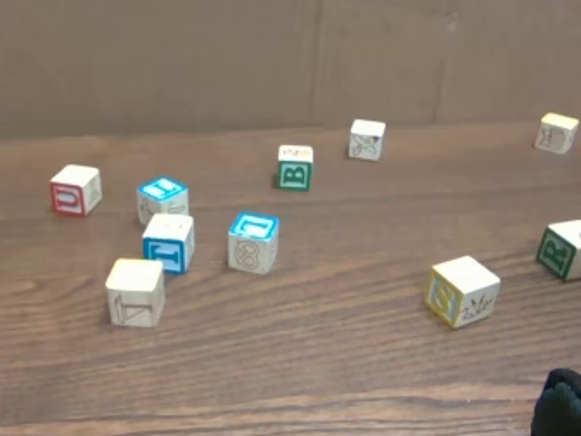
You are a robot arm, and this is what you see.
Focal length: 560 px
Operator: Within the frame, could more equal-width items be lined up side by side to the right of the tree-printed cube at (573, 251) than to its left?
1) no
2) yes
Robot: 1) no
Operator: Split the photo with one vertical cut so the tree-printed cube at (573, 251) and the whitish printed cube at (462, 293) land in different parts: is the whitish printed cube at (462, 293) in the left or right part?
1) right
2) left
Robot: 2) left
